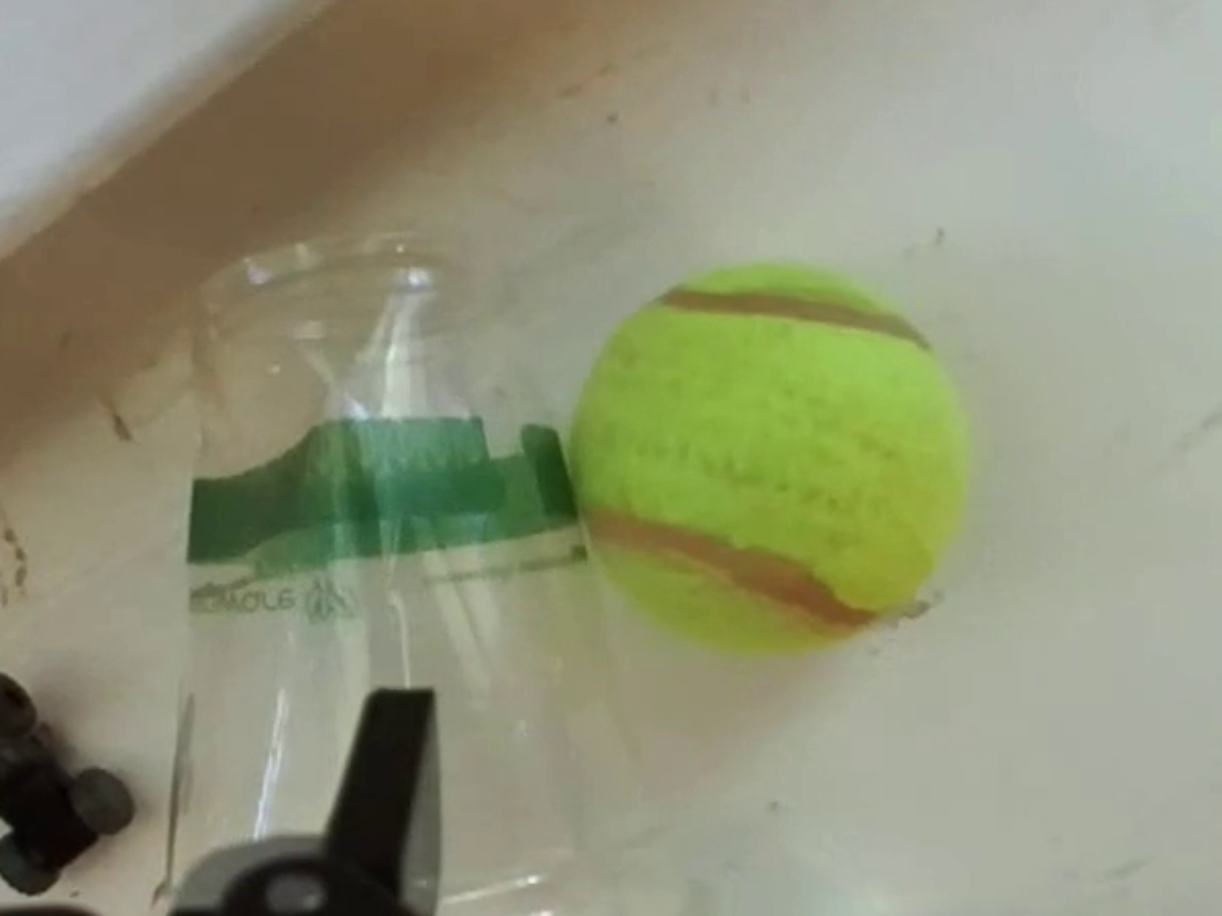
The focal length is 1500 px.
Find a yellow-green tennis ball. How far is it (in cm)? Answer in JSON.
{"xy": [772, 455], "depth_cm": 21.0}
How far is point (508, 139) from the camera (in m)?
0.27
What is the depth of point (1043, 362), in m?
0.27
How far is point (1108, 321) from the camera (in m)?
0.27
